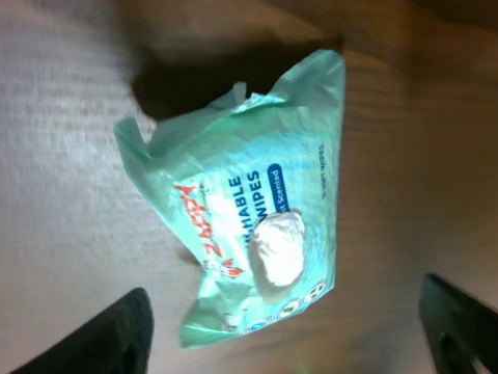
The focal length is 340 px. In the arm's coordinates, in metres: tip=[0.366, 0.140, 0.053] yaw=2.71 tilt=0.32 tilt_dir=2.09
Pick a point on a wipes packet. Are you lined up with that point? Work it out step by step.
Wipes packet: at (249, 187)
Spot straight below the gripper: (258, 253)
Gap right in the picture ≈ -0.001 m
Gap up in the picture ≈ 0.024 m
Picture right, in the arm's axes = (cos(yaw), sin(yaw)) = (cos(2.71), sin(2.71)) = (-0.908, 0.418)
Picture up, in the arm's axes = (-sin(yaw), cos(yaw)) = (-0.418, -0.908)
Move = gap right · picture right + gap up · picture up = -0.001 · (-0.908, 0.418) + 0.024 · (-0.418, -0.908) = (-0.009, -0.022) m
New position = tip + move = (0.366, 0.140) + (-0.009, -0.022) = (0.357, 0.118) m
Length of the move = √((-0.009)² + (-0.022)²) = 0.024 m
Lined up (within 0.02 m)? 0.024 ≥ 0.02, so no
